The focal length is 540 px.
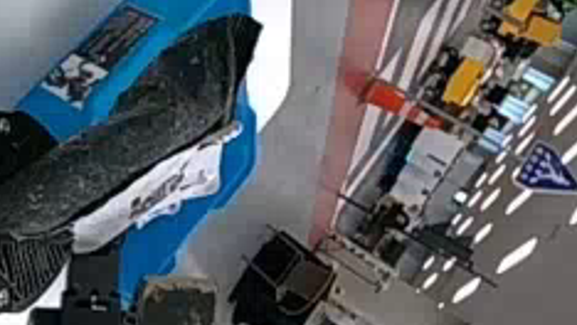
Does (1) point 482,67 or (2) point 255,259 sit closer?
(2) point 255,259

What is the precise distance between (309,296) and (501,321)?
2.600 m

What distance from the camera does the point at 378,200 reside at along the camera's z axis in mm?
9193

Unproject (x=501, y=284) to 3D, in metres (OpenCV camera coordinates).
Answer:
(2.588, 1.504, 6.656)

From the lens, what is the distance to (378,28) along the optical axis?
4336 mm

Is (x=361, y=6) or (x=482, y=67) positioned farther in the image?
(x=482, y=67)

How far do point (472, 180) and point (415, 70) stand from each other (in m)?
3.565

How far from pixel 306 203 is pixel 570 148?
170.74 inches

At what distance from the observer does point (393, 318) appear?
288.01 inches

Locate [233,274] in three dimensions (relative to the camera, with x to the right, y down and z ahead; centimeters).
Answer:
(-48.2, 96.9, 451.4)

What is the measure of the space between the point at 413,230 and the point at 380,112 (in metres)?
3.387

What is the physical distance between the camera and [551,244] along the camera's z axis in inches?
240.60

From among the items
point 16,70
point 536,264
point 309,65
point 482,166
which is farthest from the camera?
point 482,166

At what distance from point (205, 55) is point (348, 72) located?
166.30 inches

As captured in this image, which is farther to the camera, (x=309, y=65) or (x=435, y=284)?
(x=435, y=284)

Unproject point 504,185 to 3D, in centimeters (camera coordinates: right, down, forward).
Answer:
(362.0, 42.1, 939.0)

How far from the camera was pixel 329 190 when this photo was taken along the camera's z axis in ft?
20.167

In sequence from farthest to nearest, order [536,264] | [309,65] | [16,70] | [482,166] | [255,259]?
[482,166], [536,264], [255,259], [309,65], [16,70]

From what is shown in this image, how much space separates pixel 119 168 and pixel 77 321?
0.396 feet

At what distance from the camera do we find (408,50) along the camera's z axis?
18.974 feet

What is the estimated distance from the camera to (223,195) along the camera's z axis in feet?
2.039

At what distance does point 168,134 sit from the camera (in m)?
0.150

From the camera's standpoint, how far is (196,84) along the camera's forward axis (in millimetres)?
155
